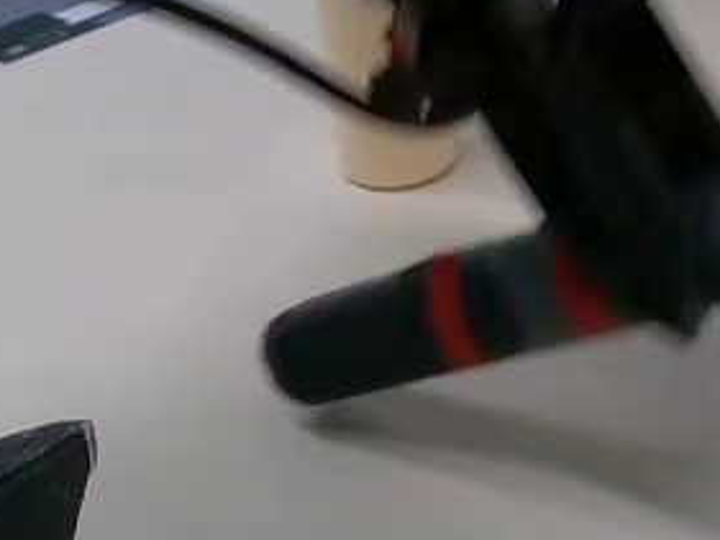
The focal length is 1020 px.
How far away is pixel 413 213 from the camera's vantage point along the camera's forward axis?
0.405m

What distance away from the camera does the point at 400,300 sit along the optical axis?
25.6cm

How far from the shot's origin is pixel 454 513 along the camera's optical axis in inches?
10.25

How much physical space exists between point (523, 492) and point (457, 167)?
0.648 ft

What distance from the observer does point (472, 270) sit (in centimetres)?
24.0

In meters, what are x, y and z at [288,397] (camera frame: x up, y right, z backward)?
(-0.038, -0.021, -0.292)

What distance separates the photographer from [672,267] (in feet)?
0.658

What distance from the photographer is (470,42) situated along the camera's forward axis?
0.219 metres

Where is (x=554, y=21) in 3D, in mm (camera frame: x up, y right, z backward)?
(50, 39, -210)

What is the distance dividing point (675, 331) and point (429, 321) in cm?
6.3

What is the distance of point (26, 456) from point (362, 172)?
1.129 feet

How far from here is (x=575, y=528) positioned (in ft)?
0.826

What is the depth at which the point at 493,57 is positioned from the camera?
213 millimetres

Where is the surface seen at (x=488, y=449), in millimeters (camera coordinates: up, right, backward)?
(-50, 36, -278)

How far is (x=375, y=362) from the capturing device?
0.873 ft
